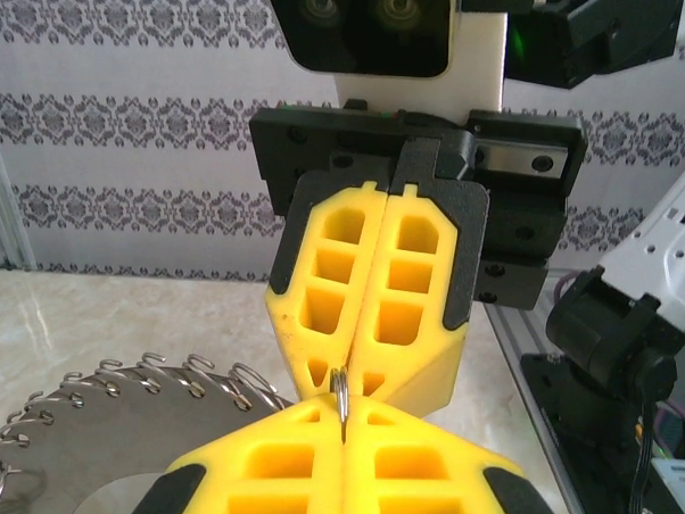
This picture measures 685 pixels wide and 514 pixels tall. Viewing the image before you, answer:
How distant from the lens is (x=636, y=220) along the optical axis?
645mm

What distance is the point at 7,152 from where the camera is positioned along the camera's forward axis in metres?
0.65

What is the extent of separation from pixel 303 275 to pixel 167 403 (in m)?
0.08

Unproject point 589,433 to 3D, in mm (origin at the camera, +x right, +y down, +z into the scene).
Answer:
(213, 152, 382)

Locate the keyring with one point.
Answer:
[340,398]

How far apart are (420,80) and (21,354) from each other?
0.54m

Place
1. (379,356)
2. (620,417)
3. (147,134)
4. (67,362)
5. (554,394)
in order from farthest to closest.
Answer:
(147,134) > (67,362) > (554,394) > (620,417) > (379,356)

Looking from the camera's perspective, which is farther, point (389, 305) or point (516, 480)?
point (389, 305)

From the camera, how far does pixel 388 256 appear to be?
0.11m

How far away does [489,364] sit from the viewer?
0.49m

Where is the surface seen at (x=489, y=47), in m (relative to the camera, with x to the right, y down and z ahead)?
(0.037, -0.053, 0.112)

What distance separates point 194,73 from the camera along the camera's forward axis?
58.7cm

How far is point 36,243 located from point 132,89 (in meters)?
0.32

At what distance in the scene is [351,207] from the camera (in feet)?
0.40

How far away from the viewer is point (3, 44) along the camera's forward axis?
583 mm

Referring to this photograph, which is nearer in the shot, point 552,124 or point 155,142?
point 552,124

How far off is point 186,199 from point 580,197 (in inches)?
22.66

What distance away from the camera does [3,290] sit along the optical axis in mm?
604
